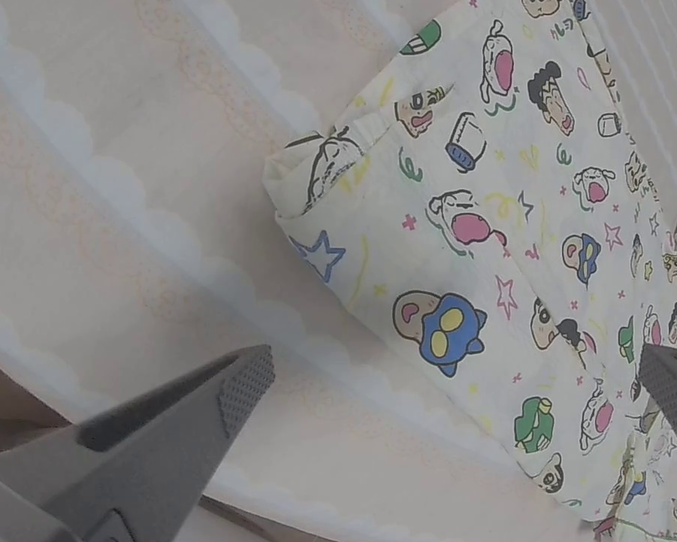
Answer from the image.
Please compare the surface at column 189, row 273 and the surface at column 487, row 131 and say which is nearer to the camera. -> The surface at column 189, row 273.
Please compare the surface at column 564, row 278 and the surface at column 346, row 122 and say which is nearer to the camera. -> The surface at column 346, row 122.
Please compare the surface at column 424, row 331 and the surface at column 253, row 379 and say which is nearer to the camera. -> The surface at column 253, row 379.
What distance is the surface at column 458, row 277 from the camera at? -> Approx. 19.9 centimeters.
